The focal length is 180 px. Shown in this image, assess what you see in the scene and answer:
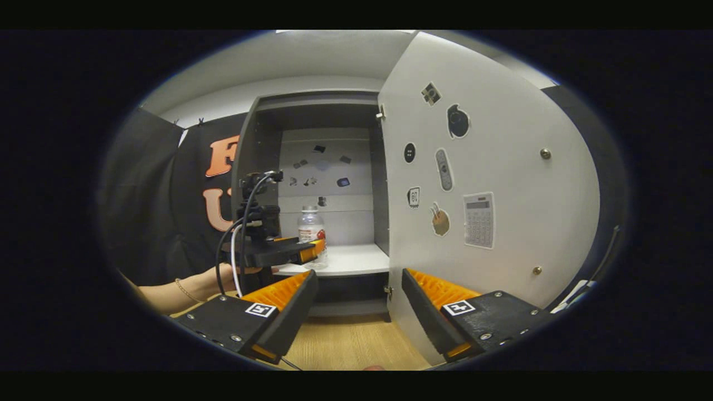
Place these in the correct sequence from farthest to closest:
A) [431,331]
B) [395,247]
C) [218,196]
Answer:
[218,196]
[395,247]
[431,331]

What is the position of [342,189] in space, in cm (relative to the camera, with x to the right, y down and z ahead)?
(-5.0, -6.1, 59.6)

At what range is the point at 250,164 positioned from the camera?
0.35 m

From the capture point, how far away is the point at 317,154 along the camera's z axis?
0.58m

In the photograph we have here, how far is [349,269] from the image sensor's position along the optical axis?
1.129ft

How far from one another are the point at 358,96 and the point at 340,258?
47.9cm

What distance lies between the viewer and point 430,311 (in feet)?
0.25

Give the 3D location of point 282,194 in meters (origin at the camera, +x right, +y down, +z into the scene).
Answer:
(-0.256, -0.042, 0.568)

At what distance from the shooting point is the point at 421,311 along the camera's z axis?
0.288 ft

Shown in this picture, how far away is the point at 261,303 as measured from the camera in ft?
0.26

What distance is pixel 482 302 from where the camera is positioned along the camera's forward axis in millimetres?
63

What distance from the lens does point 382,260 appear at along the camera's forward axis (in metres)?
0.39

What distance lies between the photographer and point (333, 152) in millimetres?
592

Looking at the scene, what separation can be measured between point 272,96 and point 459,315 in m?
0.55

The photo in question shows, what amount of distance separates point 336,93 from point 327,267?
0.48m

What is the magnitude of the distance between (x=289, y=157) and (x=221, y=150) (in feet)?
1.82

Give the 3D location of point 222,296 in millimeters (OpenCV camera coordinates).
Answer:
(-79, 61, 67)

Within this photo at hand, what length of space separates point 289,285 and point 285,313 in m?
0.04

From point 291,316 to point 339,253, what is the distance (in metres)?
0.41

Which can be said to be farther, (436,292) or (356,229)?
(356,229)

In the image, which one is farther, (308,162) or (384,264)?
(308,162)

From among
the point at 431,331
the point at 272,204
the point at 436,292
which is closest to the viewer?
the point at 431,331

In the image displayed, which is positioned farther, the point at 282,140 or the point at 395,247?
the point at 282,140
